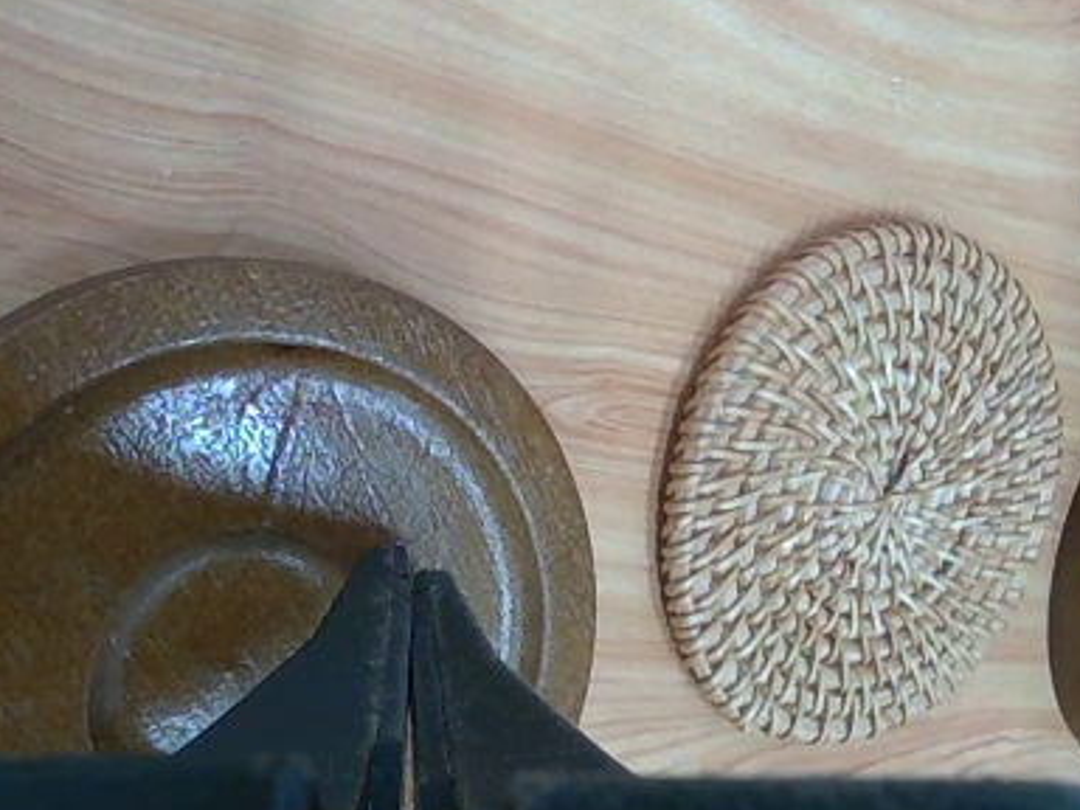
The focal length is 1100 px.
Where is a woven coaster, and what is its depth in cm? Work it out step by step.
Position in the image: (862, 471)
Opposite edges: (815, 739), (906, 227)
Size in the image = √((906 - 815)² + (739 - 227)²) = 520 px
Actual size ≈ 9.5 cm
Depth = focal length × actual size / size in the image = 1100 × 9.5 / 520 = 20.1 cm
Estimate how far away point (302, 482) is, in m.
0.14
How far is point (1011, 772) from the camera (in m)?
0.25
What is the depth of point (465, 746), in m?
0.08
